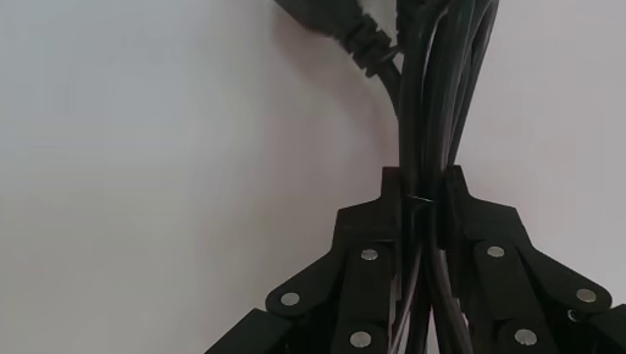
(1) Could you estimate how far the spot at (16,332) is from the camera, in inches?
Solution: 7.2 inches
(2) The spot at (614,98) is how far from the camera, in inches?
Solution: 8.0 inches
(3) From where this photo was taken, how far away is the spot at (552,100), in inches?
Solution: 7.8 inches
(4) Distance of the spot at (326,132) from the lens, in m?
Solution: 0.200 meters
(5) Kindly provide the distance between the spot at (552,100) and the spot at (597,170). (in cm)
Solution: 3.4 centimeters
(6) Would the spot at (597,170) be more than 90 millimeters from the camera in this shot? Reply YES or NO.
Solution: YES
